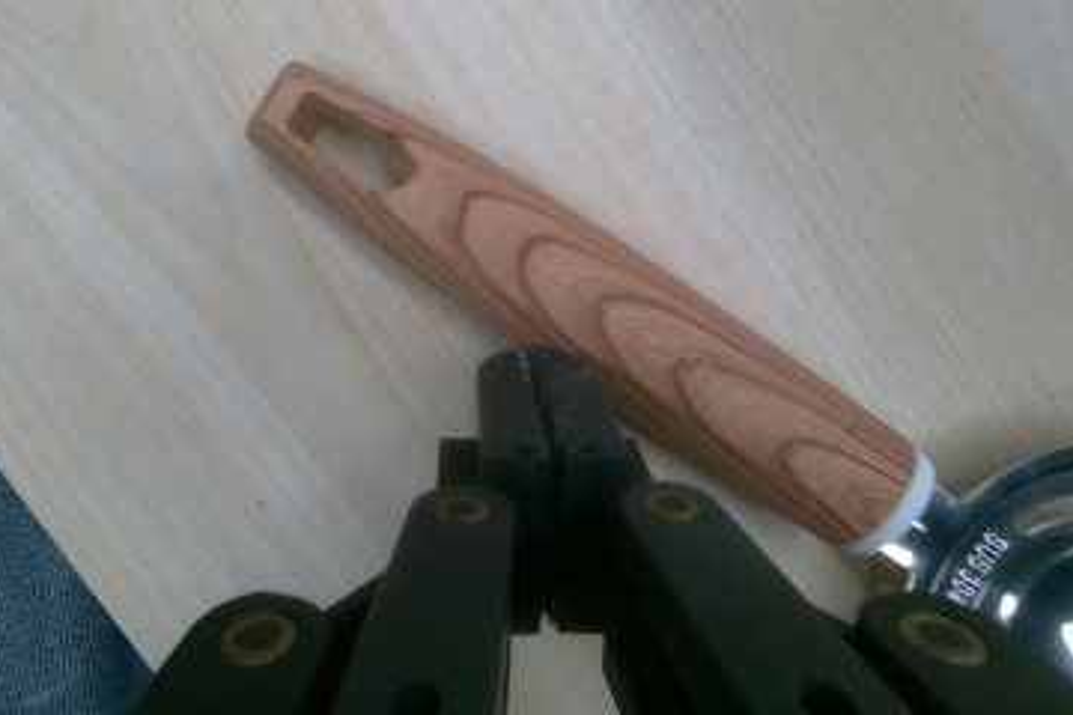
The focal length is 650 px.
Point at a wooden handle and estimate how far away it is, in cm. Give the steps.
Location: (704, 385)
Edge pixels: (272, 87), (908, 525)
Size in pixels = sqrt((908 - 272)**2 + (525 - 87)**2) = 772 px
Physical size ~ 12.7 cm
Distance = focal length * physical size / size in pixels = 650 * 12.7 / 772 = 10.7 cm
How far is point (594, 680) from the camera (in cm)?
12.7
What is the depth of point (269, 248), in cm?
12.1
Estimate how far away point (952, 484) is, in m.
0.122
